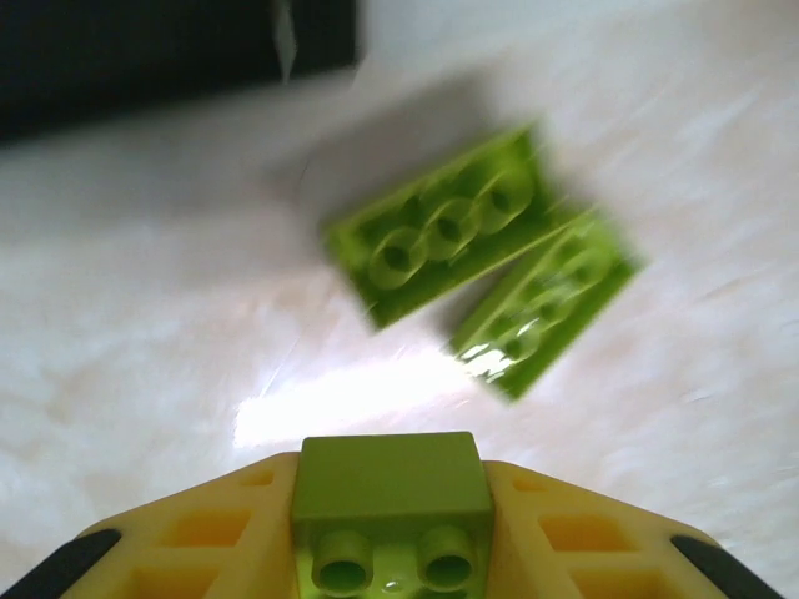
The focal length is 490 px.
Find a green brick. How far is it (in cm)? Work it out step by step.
Location: (465, 219)
Edge pixels: (351, 279), (544, 176)
Size in pixels = sqrt((544 - 351)^2 + (279 - 176)^2) = 219 px
True size ≈ 6.0 cm
Distance = focal length * true size / size in pixels = 490 * 6.0 / 219 = 13.4 cm
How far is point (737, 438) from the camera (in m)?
0.220
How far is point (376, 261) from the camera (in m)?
0.132
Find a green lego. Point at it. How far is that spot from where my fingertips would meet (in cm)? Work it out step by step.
Where the fingertips would meet: at (395, 482), depth ≈ 9.4 cm
Green lego: at (392, 511), depth ≈ 7.2 cm
Forward = object depth - fingertip depth = 7.2 - 9.4 = -2.2 cm
Right of the fingertips ≈ -0.1 cm
Down from the fingertips ≈ -0.4 cm
Total distance = sqrt(forward^2 + right^2 + down^2) = sqrt((-2.2)^2 + (-0.1)^2 + (-0.4)^2) = 2.2 cm
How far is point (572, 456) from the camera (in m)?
0.201
